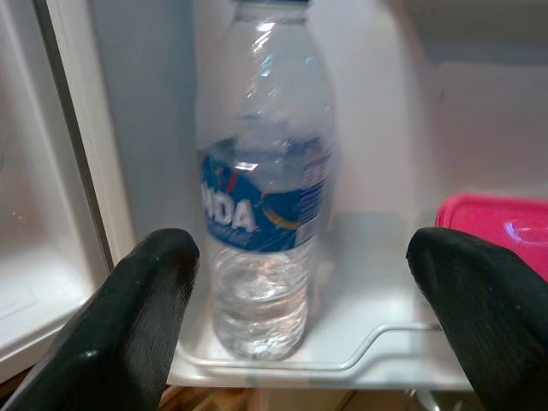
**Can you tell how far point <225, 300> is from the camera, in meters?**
0.202 meters

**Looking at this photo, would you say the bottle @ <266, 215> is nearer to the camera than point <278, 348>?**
yep

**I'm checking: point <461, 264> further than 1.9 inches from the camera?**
yep

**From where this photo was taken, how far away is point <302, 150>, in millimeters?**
151 millimeters

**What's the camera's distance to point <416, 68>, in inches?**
7.3 inches

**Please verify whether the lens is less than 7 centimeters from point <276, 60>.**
nope

